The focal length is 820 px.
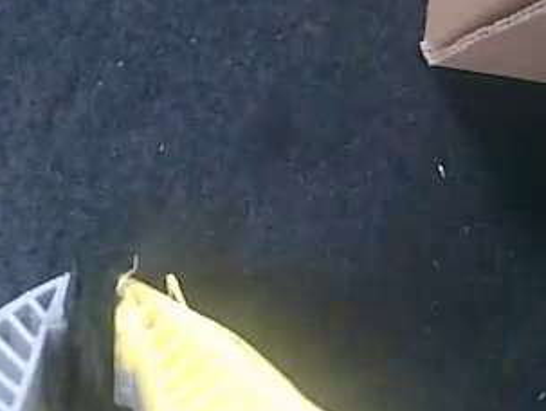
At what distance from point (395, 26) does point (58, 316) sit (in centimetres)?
7.7

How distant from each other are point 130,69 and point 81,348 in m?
0.047

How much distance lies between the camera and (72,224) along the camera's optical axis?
0.133 m

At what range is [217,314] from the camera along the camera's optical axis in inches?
5.40

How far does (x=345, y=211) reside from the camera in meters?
0.142

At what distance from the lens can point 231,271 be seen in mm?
138

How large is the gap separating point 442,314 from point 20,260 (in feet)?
0.234

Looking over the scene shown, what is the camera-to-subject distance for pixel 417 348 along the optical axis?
5.63 inches

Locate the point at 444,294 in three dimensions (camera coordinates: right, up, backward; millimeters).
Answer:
(29, -15, -144)

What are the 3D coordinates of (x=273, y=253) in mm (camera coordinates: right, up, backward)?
(0, -8, -139)

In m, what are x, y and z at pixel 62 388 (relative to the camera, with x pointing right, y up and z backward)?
(-0.032, -0.028, -0.124)

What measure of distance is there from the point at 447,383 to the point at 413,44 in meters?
0.058

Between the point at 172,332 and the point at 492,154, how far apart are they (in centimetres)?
6.8

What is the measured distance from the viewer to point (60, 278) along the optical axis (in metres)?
0.127

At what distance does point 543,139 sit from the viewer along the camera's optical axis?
5.90 inches

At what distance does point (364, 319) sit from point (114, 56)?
0.201 ft

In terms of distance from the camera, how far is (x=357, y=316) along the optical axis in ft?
0.464

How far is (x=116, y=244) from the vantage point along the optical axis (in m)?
0.134
